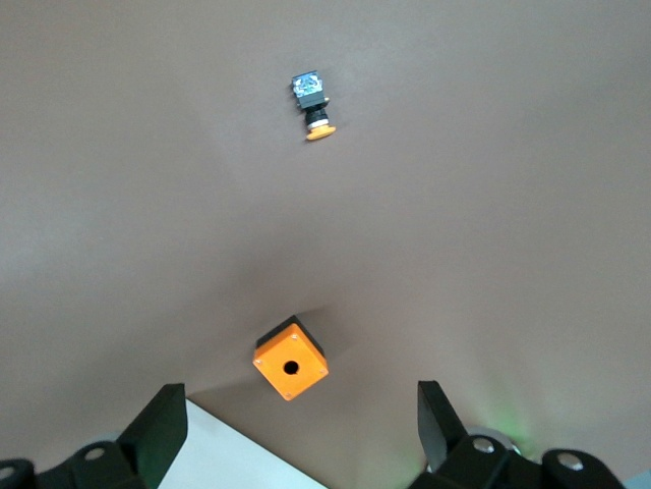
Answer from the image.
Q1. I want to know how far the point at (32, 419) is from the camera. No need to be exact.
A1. 0.58 m

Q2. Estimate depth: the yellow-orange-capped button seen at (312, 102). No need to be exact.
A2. 0.49 m

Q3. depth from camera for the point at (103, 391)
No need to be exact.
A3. 0.58 m

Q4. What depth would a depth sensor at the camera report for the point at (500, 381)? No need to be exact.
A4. 0.65 m

